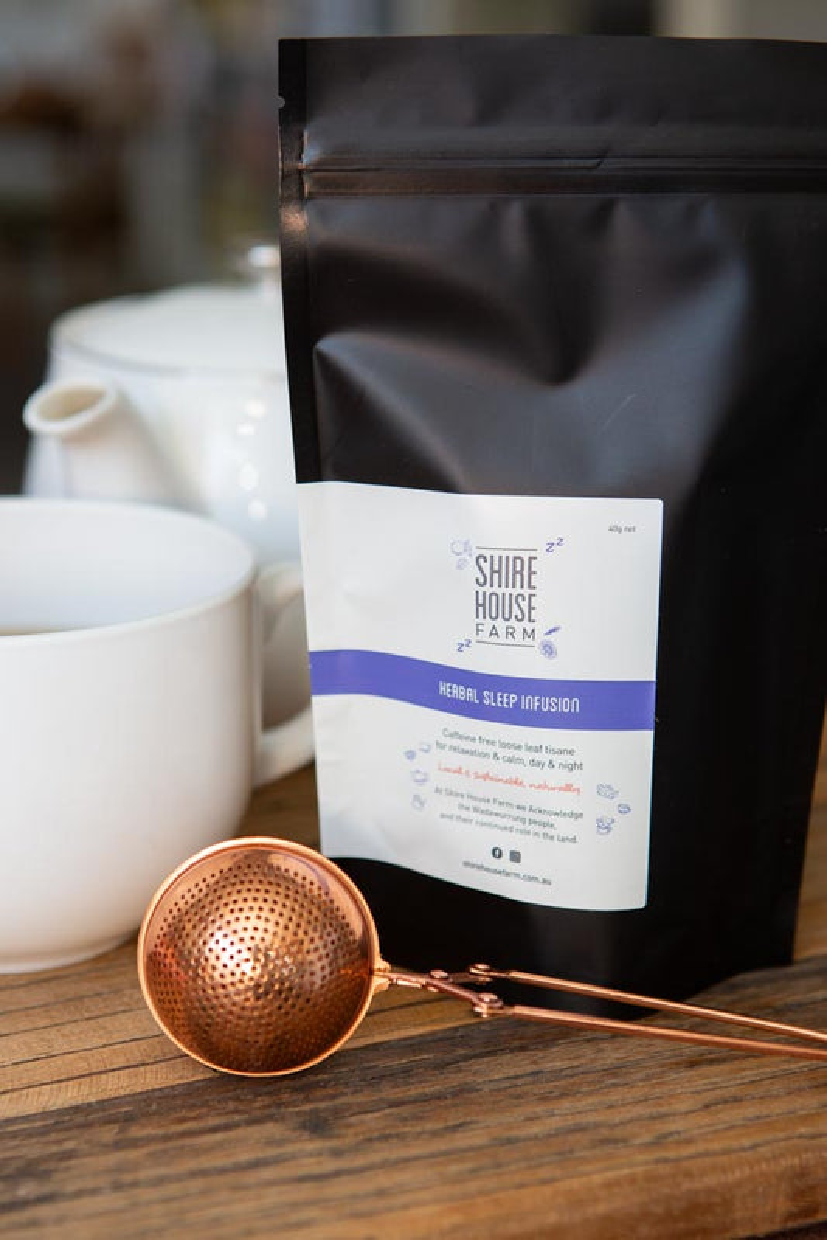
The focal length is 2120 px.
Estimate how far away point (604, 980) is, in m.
0.491
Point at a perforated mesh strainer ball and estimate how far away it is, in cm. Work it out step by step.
Position in the image: (256, 958)
Opposite edges: (141, 936), (371, 980)
Size in pixels = √((371 − 141)² + (980 − 936)²) = 234 px
True size ≈ 5.1 cm
Depth = focal length × true size ÷ size in pixels = 2120 × 5.1 ÷ 234 = 46.2 cm
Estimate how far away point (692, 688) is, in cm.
48.1
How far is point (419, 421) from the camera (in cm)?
48.1
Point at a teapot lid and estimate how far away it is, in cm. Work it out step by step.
Position in the image: (185, 326)
Opposite edges: (51, 342), (281, 314)
Size in pixels = √((281 − 51)² + (342 − 314)²) = 232 px
True size ≈ 6.8 cm
Depth = focal length × true size ÷ size in pixels = 2120 × 6.8 ÷ 232 = 62.1 cm
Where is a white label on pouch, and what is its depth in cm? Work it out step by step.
Position in the image: (484, 685)
Opposite edges: (416, 492), (562, 905)
Size in pixels = √((562 − 416)² + (905 − 492)²) = 438 px
True size ≈ 10.0 cm
Depth = focal length × true size ÷ size in pixels = 2120 × 10.0 ÷ 438 = 48.4 cm
